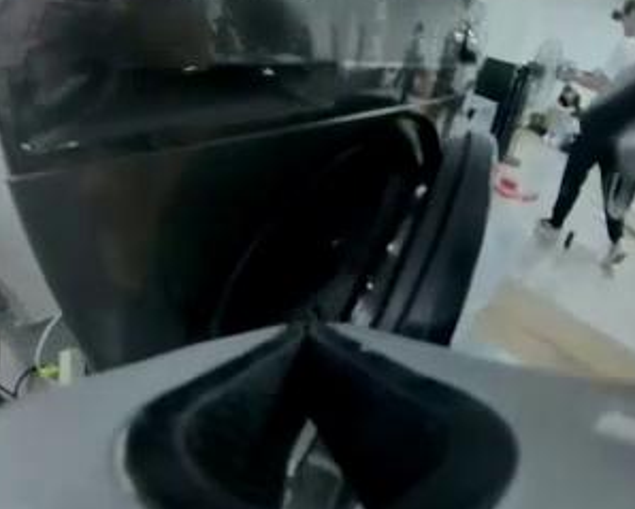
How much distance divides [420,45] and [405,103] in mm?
60

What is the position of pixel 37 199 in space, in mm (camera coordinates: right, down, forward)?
(-139, -20, 126)

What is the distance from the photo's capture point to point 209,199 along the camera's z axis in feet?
0.658

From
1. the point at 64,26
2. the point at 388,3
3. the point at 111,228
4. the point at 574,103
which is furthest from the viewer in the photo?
the point at 574,103

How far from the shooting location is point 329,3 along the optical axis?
16.2 cm

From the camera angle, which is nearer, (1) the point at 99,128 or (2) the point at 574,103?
(1) the point at 99,128

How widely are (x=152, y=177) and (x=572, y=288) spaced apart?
2.010 metres

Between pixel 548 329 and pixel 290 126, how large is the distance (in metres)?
1.498

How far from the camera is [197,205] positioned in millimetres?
197

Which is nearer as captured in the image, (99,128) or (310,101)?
(99,128)

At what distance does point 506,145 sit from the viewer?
2528 mm

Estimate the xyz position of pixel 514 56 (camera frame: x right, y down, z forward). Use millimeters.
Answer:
(2863, -2606, 3568)

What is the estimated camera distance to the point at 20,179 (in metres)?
0.114

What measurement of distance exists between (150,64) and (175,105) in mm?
26

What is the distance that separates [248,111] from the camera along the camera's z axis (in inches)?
6.96

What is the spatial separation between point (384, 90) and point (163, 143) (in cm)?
19.9

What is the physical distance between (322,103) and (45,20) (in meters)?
0.178

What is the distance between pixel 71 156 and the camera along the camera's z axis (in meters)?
0.125

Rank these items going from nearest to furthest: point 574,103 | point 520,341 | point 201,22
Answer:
point 201,22
point 520,341
point 574,103

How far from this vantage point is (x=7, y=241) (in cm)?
48.6

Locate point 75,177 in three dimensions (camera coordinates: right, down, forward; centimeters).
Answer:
(-12.2, -3.3, 13.3)

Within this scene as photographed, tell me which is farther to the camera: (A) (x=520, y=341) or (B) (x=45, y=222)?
(A) (x=520, y=341)

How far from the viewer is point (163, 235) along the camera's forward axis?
0.194 meters
